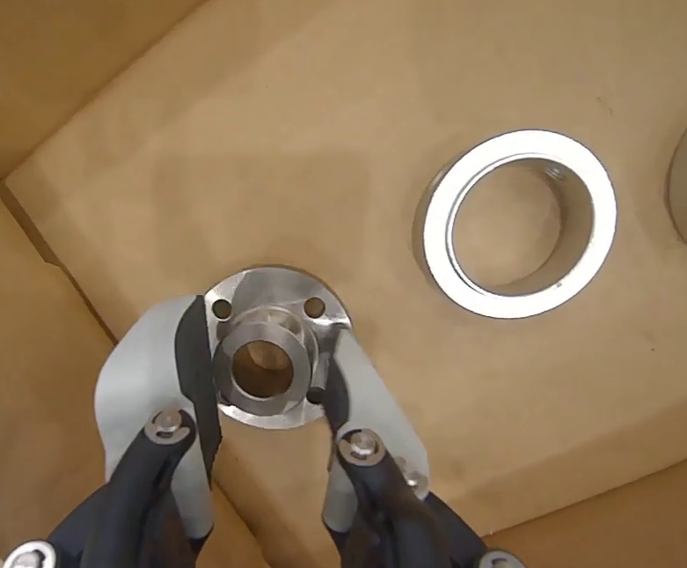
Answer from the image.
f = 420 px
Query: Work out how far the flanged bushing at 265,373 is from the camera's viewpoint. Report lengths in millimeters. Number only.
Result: 137
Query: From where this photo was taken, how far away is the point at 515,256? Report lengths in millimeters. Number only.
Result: 138
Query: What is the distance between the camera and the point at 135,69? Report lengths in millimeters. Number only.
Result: 127
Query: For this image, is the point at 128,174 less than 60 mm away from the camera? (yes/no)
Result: No.
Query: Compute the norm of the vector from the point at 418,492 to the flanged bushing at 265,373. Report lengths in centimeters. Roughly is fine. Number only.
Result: 7
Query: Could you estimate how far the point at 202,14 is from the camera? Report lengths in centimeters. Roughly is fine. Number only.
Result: 12
